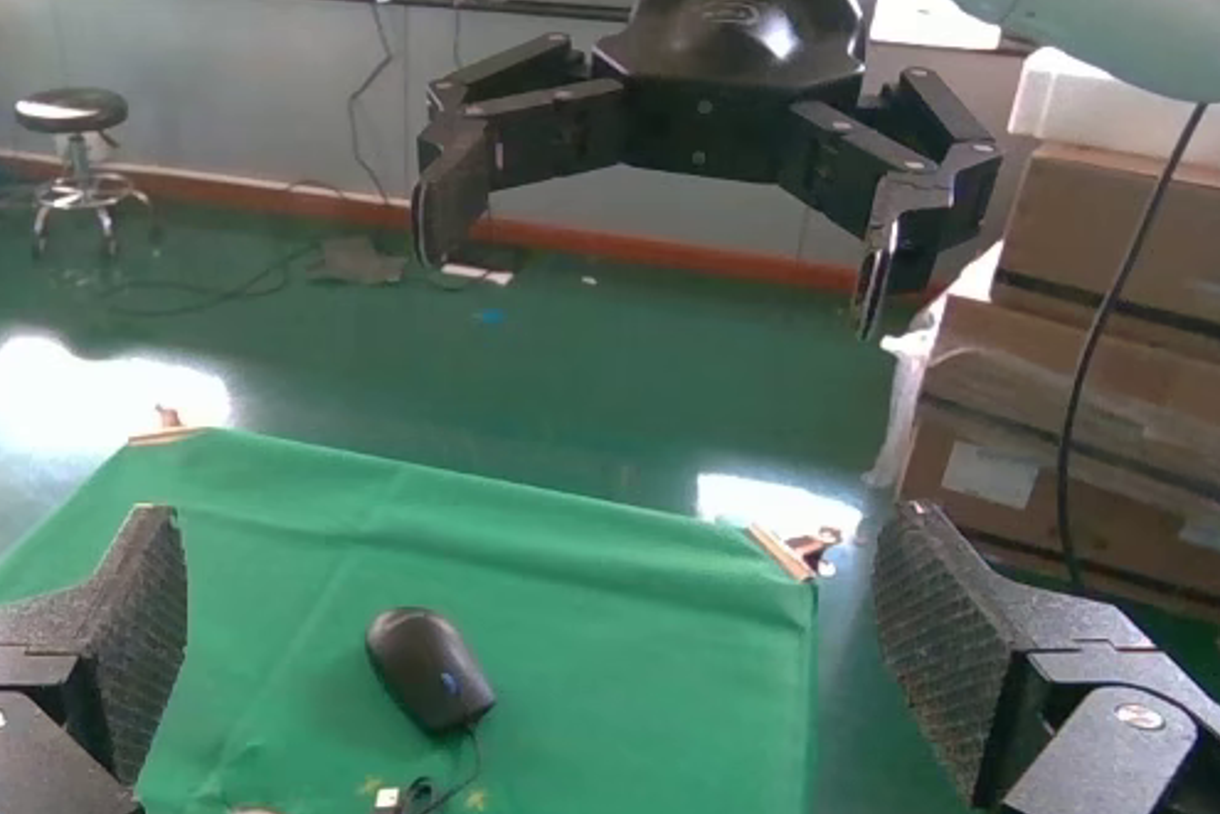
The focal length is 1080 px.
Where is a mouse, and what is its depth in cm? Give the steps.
Position in the image: (430, 667)
Edge pixels: (390, 694), (466, 644)
Apparent size = sqrt((466 - 390)^2 + (694 - 644)^2) = 91 px
Physical size: about 5.8 cm
Depth = focal length * physical size / apparent size = 1080 * 5.8 / 91 = 68.8 cm
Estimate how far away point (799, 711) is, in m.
0.706
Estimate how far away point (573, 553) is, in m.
0.831
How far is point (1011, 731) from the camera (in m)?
0.120
